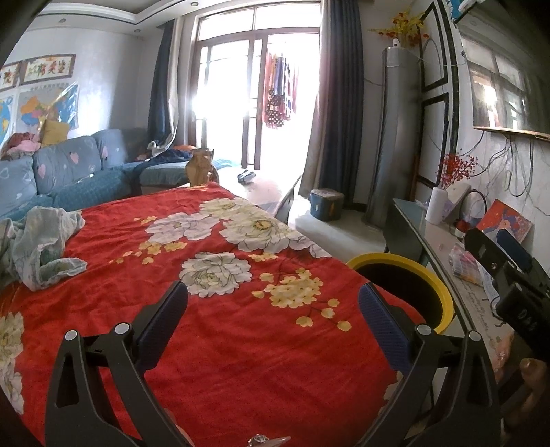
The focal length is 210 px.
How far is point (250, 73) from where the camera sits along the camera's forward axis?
207.1 centimetres

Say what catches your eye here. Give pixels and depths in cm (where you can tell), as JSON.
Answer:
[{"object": "bin", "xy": [443, 302], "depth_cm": 32.3}, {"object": "crumpled pale blue-green garment", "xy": [42, 247]}]

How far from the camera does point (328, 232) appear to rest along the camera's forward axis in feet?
5.750

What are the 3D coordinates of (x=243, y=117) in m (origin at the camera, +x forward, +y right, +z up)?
(2.331, -0.370, 1.324)

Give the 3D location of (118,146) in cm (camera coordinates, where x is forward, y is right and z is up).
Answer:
(210.6, -206.5, 105.7)

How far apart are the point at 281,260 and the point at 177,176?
1669mm

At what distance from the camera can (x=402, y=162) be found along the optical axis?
1.579 m

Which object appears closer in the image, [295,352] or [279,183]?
[295,352]

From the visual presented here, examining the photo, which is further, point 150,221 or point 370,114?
point 370,114

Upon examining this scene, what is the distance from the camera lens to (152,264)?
0.300 meters

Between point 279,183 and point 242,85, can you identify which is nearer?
point 279,183

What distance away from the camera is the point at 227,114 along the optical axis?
7.993 feet

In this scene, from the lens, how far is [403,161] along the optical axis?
157.7 cm

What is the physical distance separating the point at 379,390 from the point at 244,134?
2656 millimetres

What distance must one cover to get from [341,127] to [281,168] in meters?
1.150

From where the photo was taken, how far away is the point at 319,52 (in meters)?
1.596

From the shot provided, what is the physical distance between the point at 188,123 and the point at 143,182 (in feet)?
3.948

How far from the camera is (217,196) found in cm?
61.2
